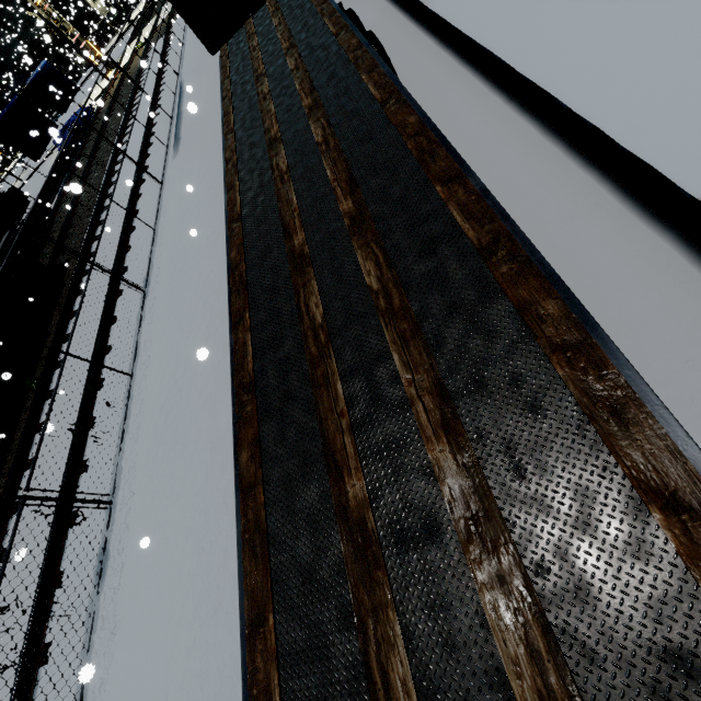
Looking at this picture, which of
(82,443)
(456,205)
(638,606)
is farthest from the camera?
(82,443)

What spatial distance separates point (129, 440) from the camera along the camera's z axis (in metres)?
5.30

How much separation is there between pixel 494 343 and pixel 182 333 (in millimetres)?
5591

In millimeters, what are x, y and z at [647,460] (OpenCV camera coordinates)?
(1044, 386, 1230)

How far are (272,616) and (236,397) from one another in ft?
4.34

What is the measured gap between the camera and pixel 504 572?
4.31 feet

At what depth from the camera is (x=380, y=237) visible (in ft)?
7.86

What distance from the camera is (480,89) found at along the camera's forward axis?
488 cm

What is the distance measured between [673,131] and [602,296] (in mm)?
1343

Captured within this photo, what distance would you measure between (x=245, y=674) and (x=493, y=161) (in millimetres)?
5115

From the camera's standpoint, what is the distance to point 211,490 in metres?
4.24

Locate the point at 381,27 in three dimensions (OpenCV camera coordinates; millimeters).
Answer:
(644, -6651, 7227)

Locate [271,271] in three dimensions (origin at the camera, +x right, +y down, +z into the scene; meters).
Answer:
(-0.67, -0.67, 2.94)

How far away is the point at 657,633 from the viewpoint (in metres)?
1.07

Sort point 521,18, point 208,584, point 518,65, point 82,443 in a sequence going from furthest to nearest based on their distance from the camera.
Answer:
point 82,443 > point 521,18 > point 518,65 > point 208,584

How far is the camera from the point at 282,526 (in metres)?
1.91

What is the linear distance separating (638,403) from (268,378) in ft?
6.51

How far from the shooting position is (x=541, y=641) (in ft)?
3.90

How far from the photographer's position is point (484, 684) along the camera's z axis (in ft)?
4.04

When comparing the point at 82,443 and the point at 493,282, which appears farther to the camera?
the point at 82,443

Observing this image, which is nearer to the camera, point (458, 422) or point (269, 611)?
point (458, 422)

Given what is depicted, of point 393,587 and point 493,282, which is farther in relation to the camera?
point 493,282

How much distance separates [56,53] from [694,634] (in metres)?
71.4
